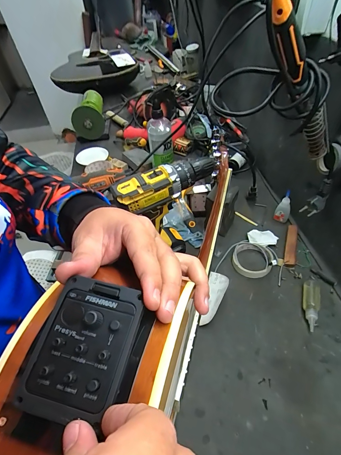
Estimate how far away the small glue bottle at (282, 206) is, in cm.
59.5
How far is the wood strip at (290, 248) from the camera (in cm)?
56.1
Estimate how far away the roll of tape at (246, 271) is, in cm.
54.1
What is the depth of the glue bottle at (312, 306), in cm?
46.9
